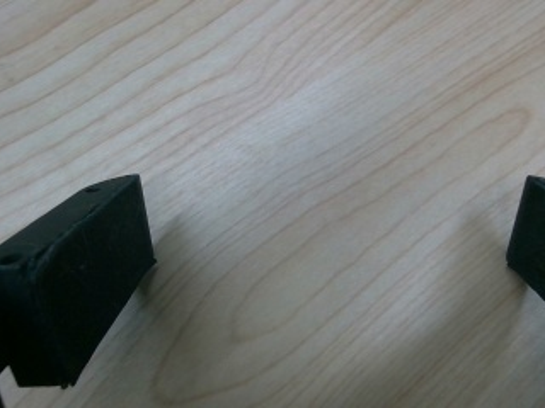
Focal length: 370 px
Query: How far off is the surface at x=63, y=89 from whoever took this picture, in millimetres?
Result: It's roughly 117 millimetres from the lens.
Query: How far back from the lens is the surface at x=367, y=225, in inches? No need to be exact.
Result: Looks like 4 inches.
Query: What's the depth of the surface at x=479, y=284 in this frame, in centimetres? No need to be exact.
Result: It's 9 centimetres away.
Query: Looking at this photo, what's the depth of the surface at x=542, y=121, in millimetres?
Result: Approximately 102 millimetres.
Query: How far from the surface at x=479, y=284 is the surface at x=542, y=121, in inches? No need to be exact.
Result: I get 2 inches.
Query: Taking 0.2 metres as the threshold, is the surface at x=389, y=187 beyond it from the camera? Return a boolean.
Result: false
